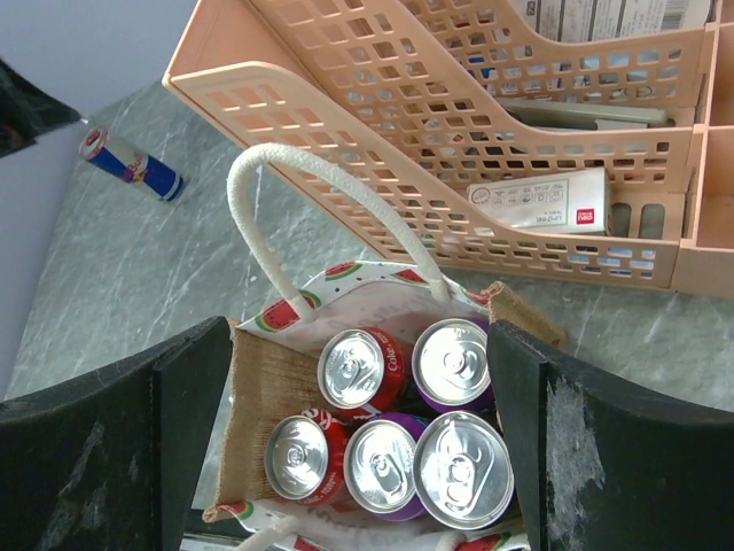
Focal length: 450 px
How far to the side of the end effector does the canvas bag located at (266,379) lie in inches? Just the number. Count right as positive.
-3.1
Gripper needs to go left or right to reach the orange lattice rack located at (459,103)?
right
Moving forward 20 inches along where it's aimed, does the hand stay short of the orange lattice rack located at (459,103)? True or false?
False
